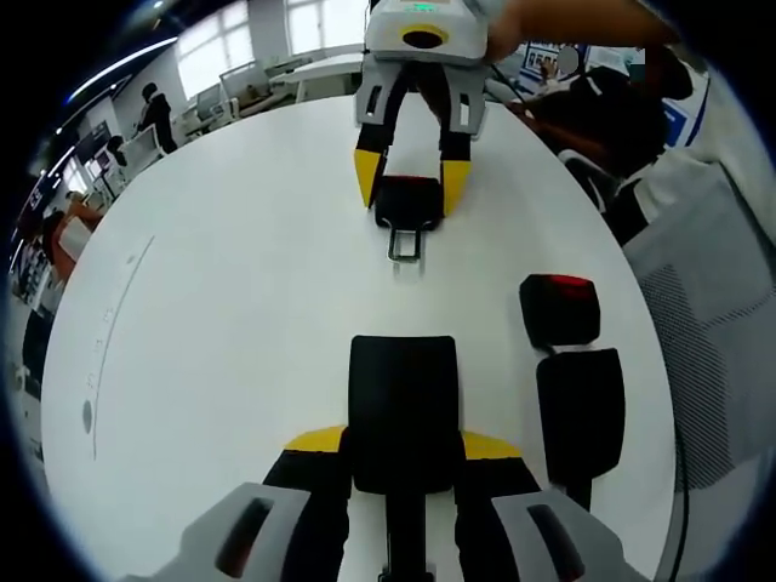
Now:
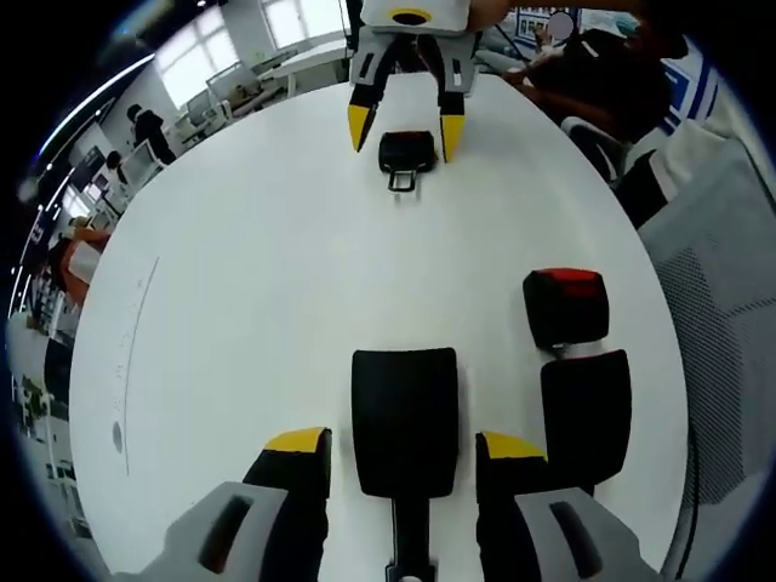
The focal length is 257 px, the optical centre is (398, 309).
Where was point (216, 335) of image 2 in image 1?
[206, 316]
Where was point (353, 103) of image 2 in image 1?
moved
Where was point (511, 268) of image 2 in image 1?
[507, 275]
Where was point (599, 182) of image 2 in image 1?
[591, 208]
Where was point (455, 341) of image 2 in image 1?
[454, 336]
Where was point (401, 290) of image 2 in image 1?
[404, 286]
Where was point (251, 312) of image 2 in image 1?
[247, 296]
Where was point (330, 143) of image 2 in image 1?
[338, 148]
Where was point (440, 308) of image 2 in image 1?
[441, 305]
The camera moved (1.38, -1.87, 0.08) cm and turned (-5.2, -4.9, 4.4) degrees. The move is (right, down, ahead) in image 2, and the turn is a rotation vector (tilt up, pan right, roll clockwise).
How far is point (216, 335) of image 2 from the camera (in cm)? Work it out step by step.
Same point in image 1: (206, 316)
Lens distortion: too large to triangulate
Estimated depth ≈ 16.5 cm
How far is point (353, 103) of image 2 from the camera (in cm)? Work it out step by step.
Same point in image 1: it moved, so can't triangulate
Estimated depth ≈ 17.4 cm
